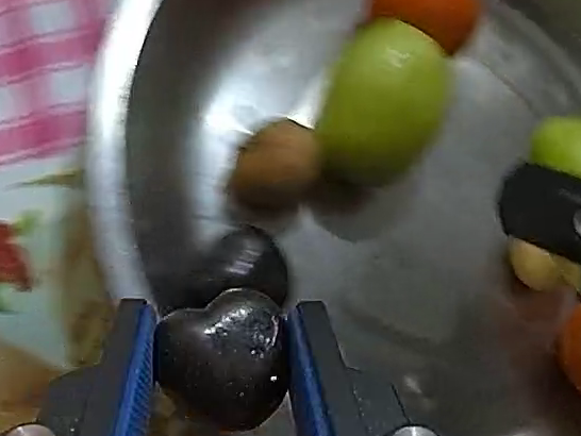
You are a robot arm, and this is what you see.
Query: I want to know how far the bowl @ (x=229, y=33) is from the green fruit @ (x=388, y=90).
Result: roughly 6.1cm
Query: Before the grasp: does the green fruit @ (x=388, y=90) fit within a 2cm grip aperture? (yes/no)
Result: no
